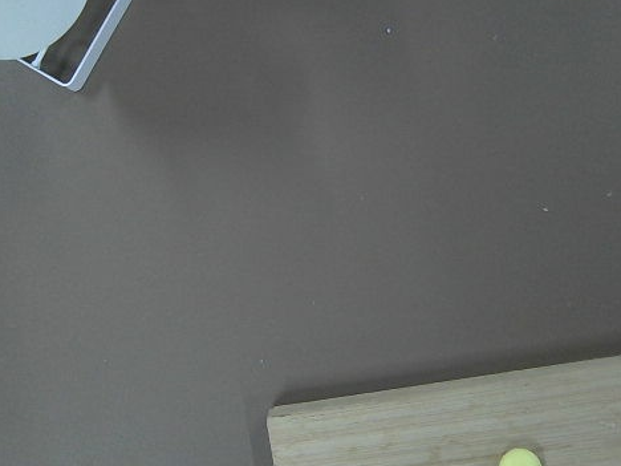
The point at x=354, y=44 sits 0.357 metres from the camera.
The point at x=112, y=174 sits 0.364 metres from the camera.
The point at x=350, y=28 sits 0.357 metres from the camera.
